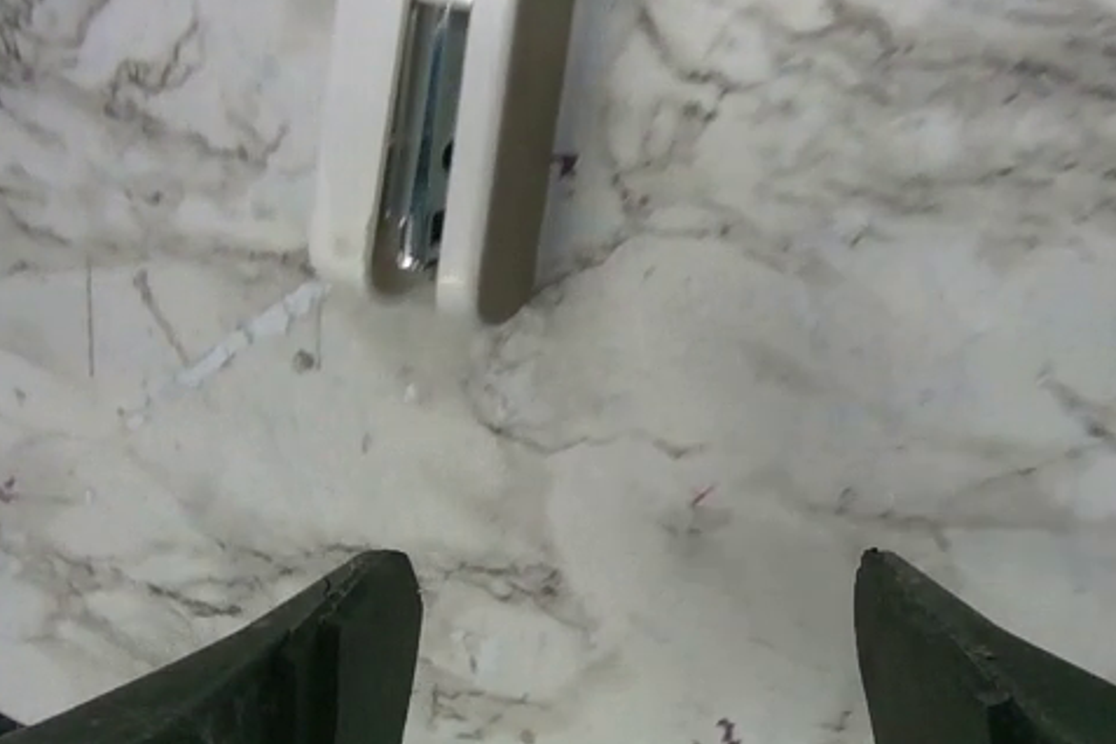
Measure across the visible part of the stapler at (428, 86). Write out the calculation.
True size ≈ 4.5 cm
Edges: (331, 74), (558, 104)
Size in the image = sqrt((558 - 331)^2 + (104 - 74)^2) = 229 px
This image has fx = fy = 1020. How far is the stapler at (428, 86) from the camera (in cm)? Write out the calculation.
Distance from the camera = focal length * true size / size in the image = 1020 * 4.5 / 229 = 20.0 cm
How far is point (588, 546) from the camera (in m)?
0.240
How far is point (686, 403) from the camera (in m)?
0.224
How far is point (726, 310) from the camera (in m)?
0.216
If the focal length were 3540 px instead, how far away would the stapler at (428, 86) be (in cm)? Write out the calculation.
Distance from the camera = focal length * true size / size in the image = 3540 * 4.5 / 229 = 69.6 cm
